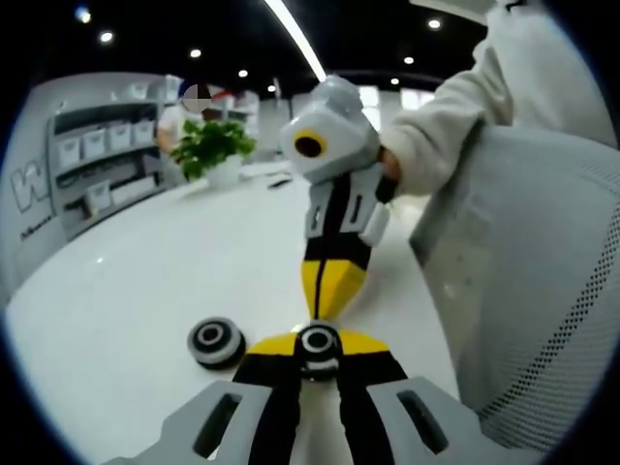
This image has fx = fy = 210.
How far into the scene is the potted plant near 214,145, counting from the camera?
0.649m.
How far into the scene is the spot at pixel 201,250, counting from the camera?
0.283m.
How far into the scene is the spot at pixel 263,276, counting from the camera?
0.219m.
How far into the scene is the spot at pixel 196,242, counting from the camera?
0.310m.
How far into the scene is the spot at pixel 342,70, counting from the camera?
3.430m.
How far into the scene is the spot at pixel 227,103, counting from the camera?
2.805m.
